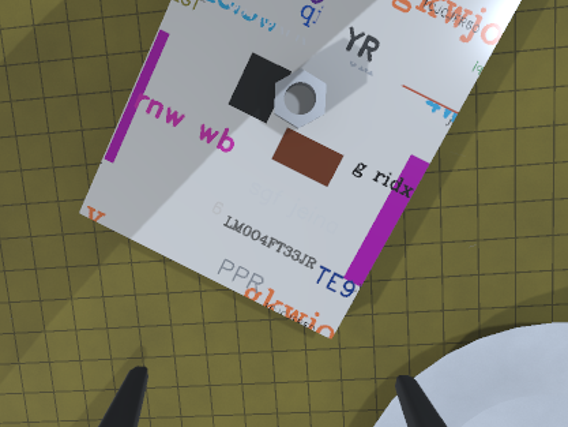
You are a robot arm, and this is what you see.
> Tell me if the nut at x=312, y=86 is beyond 100 millimeters from the camera.
yes
> Of the surface at x=164, y=47 and the surface at x=303, y=416, which lies nearer to the camera?
the surface at x=164, y=47
> Please report the distance between the lens and the book at x=339, y=18. (in millimeters)
267 millimeters
> How far away from the viewer does the surface at x=294, y=178 sit in millimeters?
278 millimeters
> From the camera, how far is the surface at x=262, y=379 in millimeters?
311 millimeters
> Range to the surface at x=323, y=118 in millimeters?
274 millimeters
> Find out if the surface at x=399, y=148 is farther than 110 millimeters from the camera
yes
